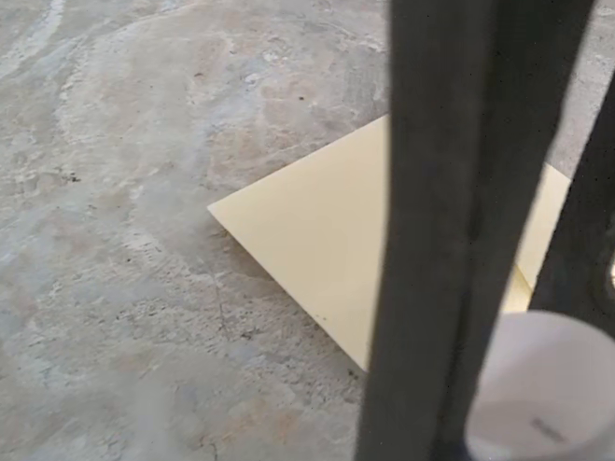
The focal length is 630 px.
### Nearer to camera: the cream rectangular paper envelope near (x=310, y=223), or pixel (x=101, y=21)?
the cream rectangular paper envelope near (x=310, y=223)

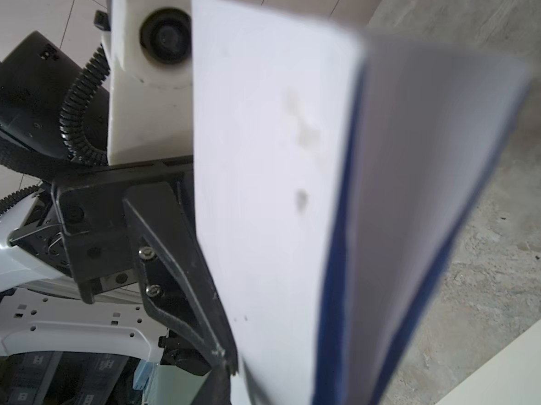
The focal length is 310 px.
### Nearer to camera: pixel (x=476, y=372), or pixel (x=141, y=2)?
pixel (x=141, y=2)

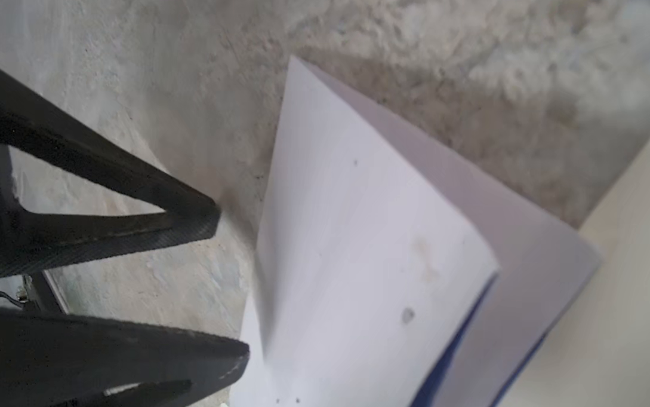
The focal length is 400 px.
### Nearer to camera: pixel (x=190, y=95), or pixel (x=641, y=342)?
pixel (x=641, y=342)

